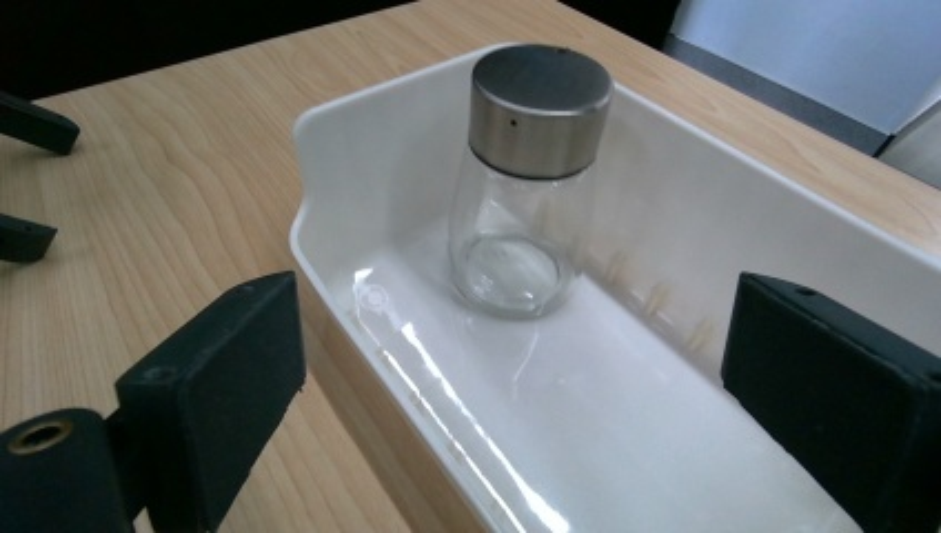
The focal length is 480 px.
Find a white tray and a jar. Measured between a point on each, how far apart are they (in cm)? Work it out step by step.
White tray: at (589, 434), depth ≈ 19.6 cm
Jar: at (540, 85), depth ≈ 16.4 cm
Gap across the image ≈ 13.2 cm
Depth gap = 19.6 - 16.4 = 3.2 cm
Total distance = sqrt(gap across the image^2 + depth gap^2) = sqrt(13.2^2 + 3.2^2) = 13.6 cm
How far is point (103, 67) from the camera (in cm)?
91.6
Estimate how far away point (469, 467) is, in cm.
18.6
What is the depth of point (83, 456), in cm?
5.0
